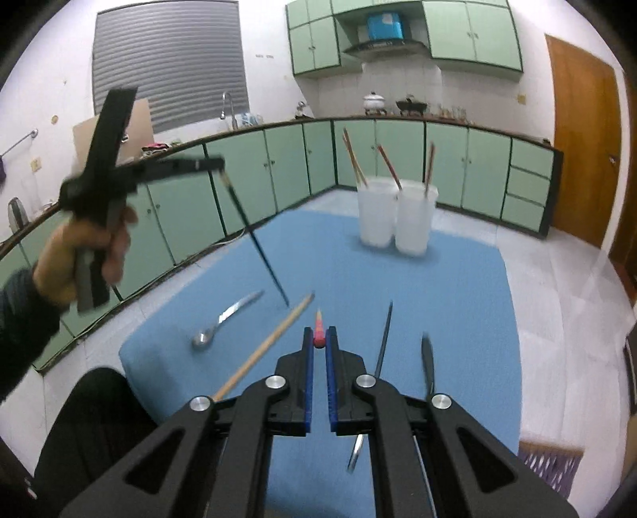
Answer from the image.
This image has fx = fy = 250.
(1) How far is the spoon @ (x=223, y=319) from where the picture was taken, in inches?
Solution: 13.9
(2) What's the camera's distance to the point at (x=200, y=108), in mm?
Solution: 1569
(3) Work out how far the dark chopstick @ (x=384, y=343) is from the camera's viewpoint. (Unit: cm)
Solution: 29.4
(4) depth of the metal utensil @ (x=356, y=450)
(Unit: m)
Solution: 0.186
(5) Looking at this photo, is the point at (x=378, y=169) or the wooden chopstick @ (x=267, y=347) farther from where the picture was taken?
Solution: point at (x=378, y=169)
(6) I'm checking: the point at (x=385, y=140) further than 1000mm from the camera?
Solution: Yep
